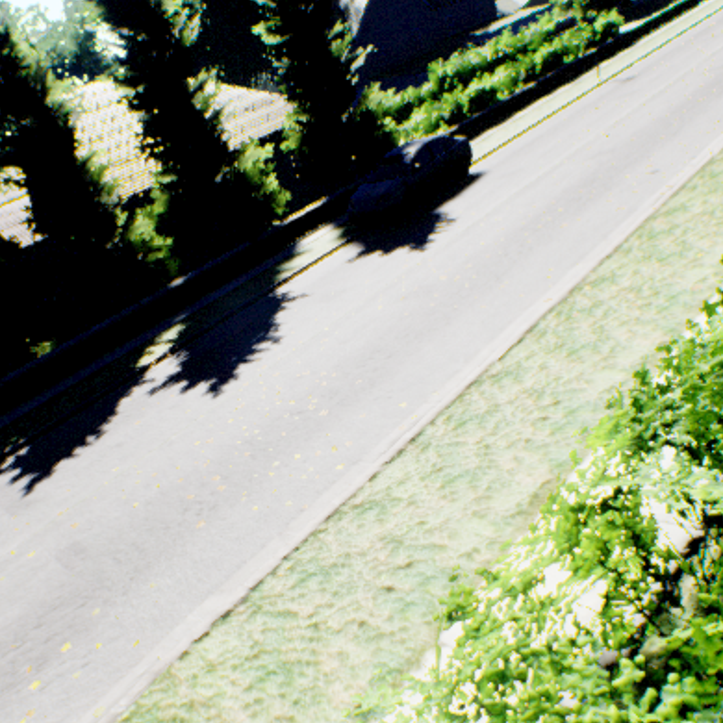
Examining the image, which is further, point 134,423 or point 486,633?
point 134,423

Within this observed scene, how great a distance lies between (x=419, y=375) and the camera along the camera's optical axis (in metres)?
8.71

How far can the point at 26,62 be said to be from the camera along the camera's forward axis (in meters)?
15.7

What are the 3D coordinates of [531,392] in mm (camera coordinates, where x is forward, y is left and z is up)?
(7094, -1922, -396)

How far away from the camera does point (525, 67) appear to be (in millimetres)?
31730

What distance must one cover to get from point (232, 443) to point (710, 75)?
67.1 ft

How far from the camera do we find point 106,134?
75.1 feet

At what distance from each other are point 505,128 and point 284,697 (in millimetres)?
26146

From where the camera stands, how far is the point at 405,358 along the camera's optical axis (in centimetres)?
940

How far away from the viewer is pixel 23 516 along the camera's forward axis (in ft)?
28.9

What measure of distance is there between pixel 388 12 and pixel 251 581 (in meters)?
55.8

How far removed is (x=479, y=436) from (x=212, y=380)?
6.49 metres

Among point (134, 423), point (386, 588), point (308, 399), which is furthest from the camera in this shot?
point (134, 423)

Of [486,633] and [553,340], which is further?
[553,340]

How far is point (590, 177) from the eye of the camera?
15.2 metres

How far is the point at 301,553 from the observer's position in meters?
5.70

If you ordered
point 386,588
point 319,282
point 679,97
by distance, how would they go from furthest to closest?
point 679,97 > point 319,282 > point 386,588

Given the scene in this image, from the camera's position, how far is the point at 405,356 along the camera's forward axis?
946cm

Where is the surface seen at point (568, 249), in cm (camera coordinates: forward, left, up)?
(1132, -361, 191)

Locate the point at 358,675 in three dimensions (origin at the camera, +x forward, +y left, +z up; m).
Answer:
(4.21, 0.02, -2.35)

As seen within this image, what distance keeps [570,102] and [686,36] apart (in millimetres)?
10435

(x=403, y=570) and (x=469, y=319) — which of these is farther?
(x=469, y=319)

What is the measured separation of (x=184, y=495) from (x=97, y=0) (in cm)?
1668
